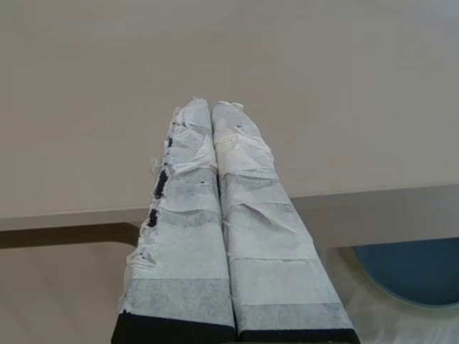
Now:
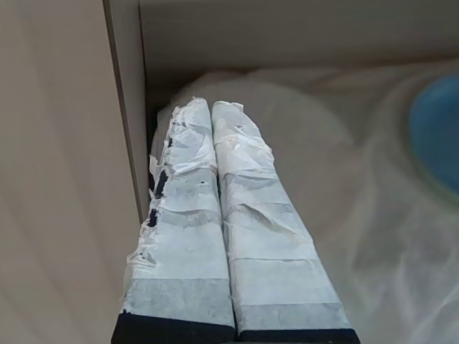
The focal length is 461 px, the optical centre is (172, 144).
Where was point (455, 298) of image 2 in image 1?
out of view
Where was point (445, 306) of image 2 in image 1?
out of view
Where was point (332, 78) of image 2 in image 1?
hidden
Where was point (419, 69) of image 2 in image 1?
hidden
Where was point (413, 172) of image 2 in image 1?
[355, 267]
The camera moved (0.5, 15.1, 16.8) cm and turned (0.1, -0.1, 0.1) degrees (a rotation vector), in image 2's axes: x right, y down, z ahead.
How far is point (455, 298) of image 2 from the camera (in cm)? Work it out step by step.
Match in image 1: out of view, so can't triangulate
Depth by eye ~ 47.5 cm
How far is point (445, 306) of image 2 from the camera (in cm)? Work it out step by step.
Match in image 1: out of view, so can't triangulate
Depth by eye ~ 48.0 cm
